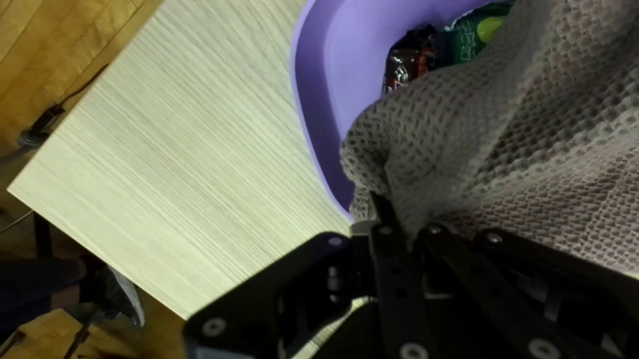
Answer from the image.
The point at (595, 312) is 16cm above the work surface.
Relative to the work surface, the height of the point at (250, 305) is 17cm.
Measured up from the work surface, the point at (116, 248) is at 0cm.
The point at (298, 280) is 16cm above the work surface.
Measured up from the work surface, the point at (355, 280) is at 15cm.
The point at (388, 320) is 18cm above the work surface.
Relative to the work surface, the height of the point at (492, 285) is 17cm.
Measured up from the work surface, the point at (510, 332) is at 18cm.
